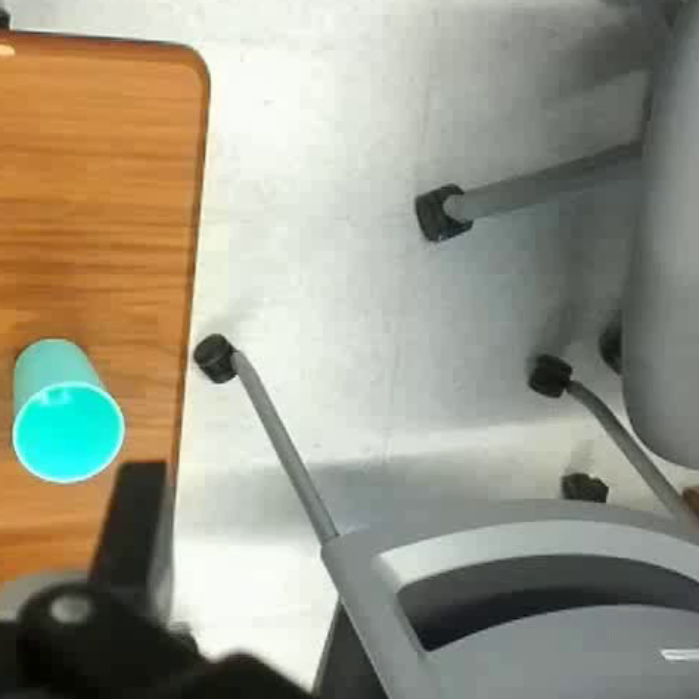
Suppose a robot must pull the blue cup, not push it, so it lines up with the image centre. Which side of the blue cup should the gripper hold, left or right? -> right
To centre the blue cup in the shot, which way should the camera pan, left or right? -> left
